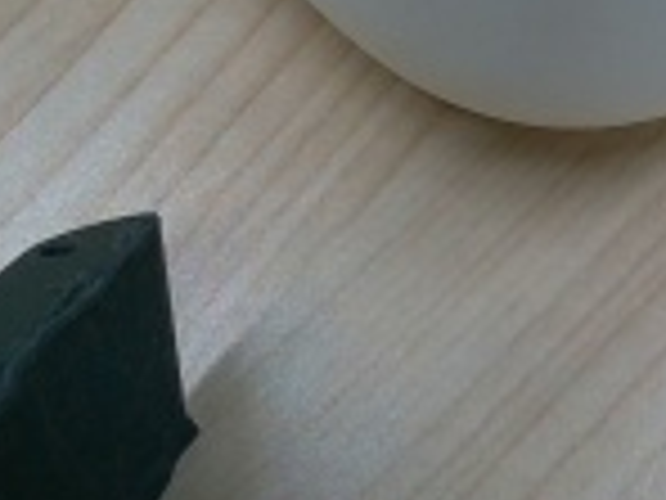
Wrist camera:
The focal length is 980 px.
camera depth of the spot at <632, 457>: 10.9cm.
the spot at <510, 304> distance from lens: 11.9cm.
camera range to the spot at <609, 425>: 11.0cm.
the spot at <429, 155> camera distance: 12.9cm.
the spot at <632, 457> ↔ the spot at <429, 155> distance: 4.7cm.
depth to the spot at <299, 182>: 13.0cm.
